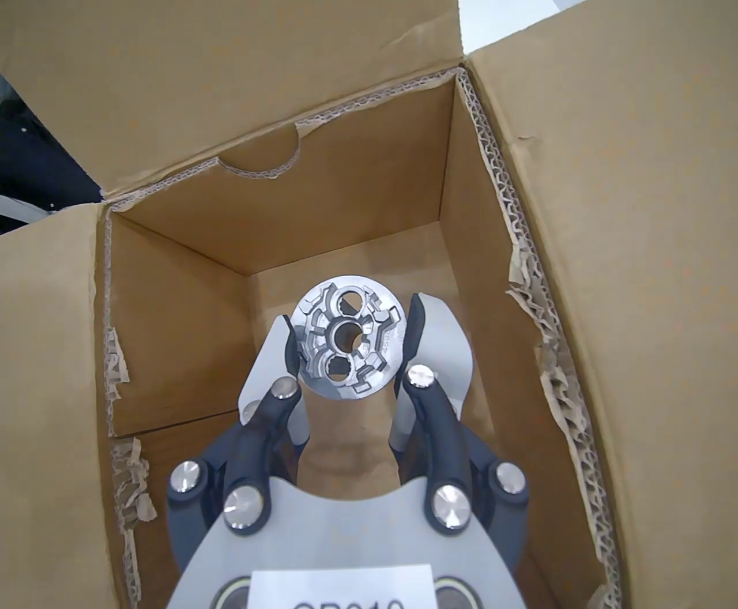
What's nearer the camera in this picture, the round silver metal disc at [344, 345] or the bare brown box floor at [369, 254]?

Going with the round silver metal disc.

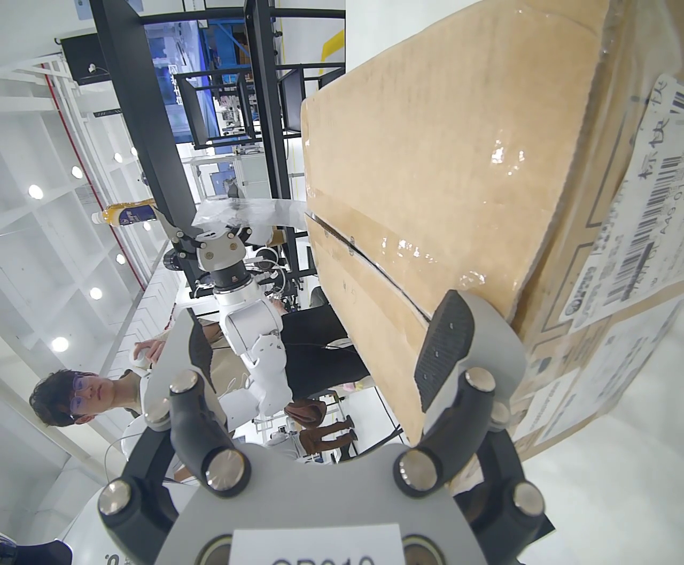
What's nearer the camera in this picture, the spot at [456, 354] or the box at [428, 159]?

Going with the spot at [456, 354].

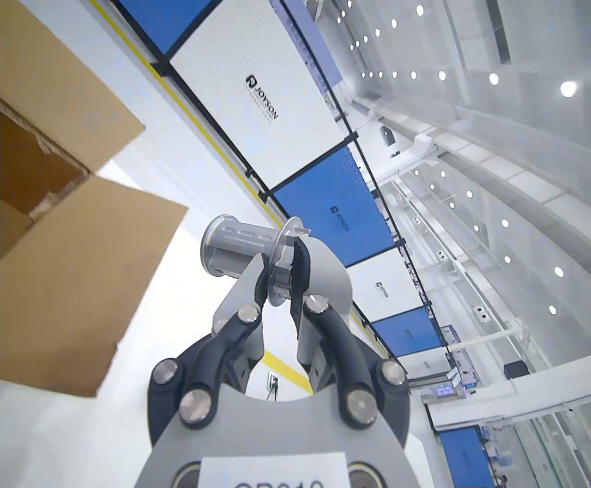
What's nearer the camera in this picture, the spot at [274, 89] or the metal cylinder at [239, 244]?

Going with the metal cylinder at [239, 244].

